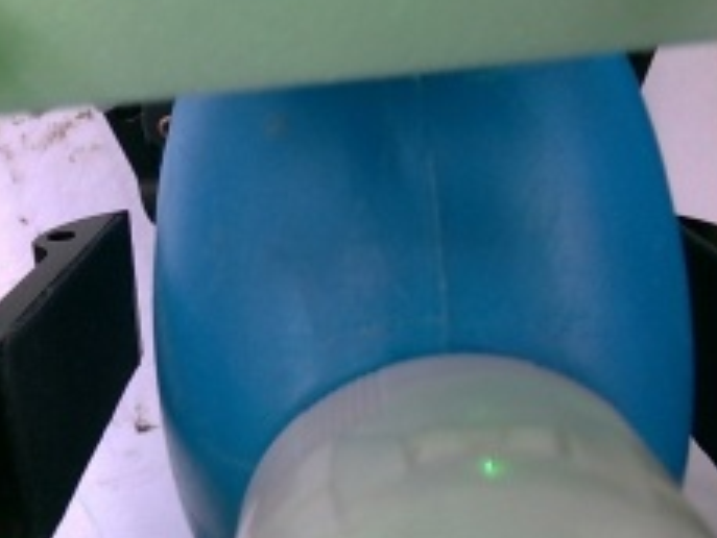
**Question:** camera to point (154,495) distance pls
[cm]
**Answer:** 29.3 cm

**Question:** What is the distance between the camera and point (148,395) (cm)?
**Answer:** 27.6 cm

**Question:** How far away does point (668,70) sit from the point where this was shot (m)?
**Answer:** 0.247 m

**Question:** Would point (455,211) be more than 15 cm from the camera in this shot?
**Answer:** No

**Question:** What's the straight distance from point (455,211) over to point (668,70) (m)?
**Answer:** 0.216 m

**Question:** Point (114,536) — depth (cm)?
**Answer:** 29.9 cm

